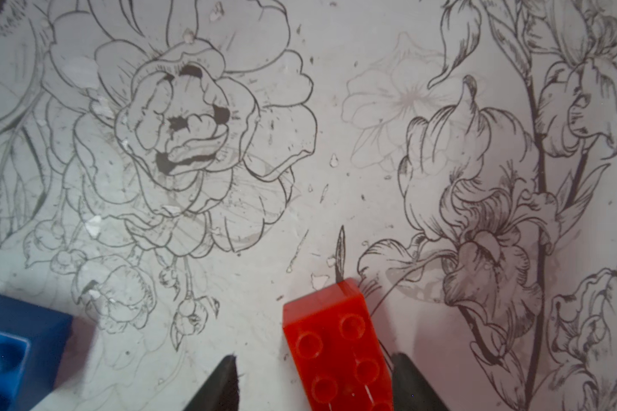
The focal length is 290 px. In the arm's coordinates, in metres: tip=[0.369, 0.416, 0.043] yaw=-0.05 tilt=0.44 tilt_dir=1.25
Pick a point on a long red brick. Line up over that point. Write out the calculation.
Long red brick: at (339, 370)
Where the gripper would land: (314, 358)
Offset right in the image ≈ 0.009 m
Offset up in the image ≈ -0.005 m
Image right, in the arm's axes = (cos(yaw), sin(yaw)) = (cos(-0.05), sin(-0.05)) = (0.999, -0.050)
Image up, in the arm's axes = (-sin(yaw), cos(yaw)) = (0.050, 0.999)
Move = offset right × image right + offset up × image up = 0.009 × (0.999, -0.050) + (-0.005) × (0.050, 0.999) = (0.009, -0.005) m
Target = tip + move = (0.369, 0.416) + (0.009, -0.005) = (0.378, 0.411) m
Length of the move = √(0.009² + (-0.005)²) = 0.010 m
Lined up already (within 0.02 m)? 0.010 < 0.02, so yes
